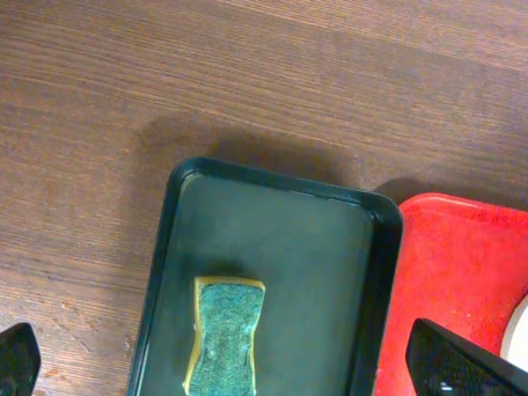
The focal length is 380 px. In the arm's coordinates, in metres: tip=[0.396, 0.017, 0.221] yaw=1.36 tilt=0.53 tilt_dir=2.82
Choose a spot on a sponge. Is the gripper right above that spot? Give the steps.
Sponge: at (228, 297)
Where the gripper would land: (207, 268)
Error right in the image ≈ 0.017 m
Error up in the image ≈ -0.020 m
Image right, in the arm's axes = (cos(yaw), sin(yaw)) = (cos(1.36), sin(1.36)) = (0.209, 0.978)
Image up, in the arm's axes = (-sin(yaw), cos(yaw)) = (-0.978, 0.209)
Move = error right · image right + error up · image up = 0.017 · (0.209, 0.978) + (-0.020) · (-0.978, 0.209) = (0.023, 0.012) m
Goal = tip + move = (0.396, 0.017) + (0.023, 0.012) = (0.419, 0.029) m
Distance to move = √(0.023² + 0.012²) = 0.026 m
Lined up (within 0.02 m)? 0.026 ≥ 0.02, so no
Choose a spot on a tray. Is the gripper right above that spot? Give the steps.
Tray: at (290, 232)
Where the gripper would land: (207, 268)
Error right in the image ≈ 0.071 m
Error up in the image ≈ 0.032 m
Image right, in the arm's axes = (cos(yaw), sin(yaw)) = (cos(1.36), sin(1.36)) = (0.209, 0.978)
Image up, in the arm's axes = (-sin(yaw), cos(yaw)) = (-0.978, 0.209)
Move = error right · image right + error up · image up = 0.071 · (0.209, 0.978) + 0.032 · (-0.978, 0.209) = (-0.016, 0.076) m
Goal = tip + move = (0.396, 0.017) + (-0.016, 0.076) = (0.380, 0.093) m
Distance to move = √((-0.016)² + 0.076²) = 0.078 m
Lined up (within 0.02 m)? 0.078 ≥ 0.02, so no
